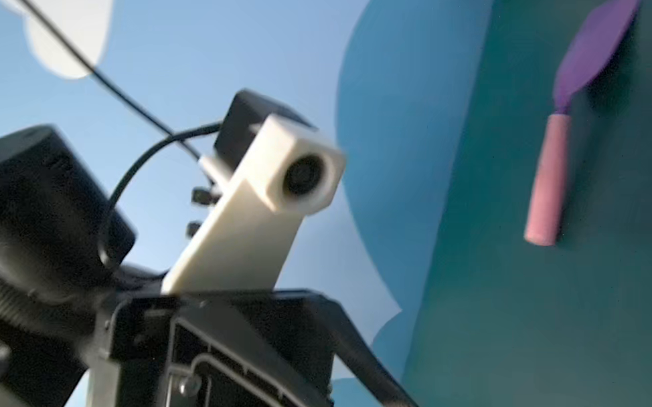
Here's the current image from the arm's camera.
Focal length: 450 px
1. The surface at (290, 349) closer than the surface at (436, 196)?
yes
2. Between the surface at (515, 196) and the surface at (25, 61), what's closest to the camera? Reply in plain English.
Closer: the surface at (515, 196)
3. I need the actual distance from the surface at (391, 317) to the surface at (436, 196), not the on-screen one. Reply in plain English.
About 20.3 cm apart.
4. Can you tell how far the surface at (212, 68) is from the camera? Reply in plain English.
Roughly 72.8 cm from the viewpoint.
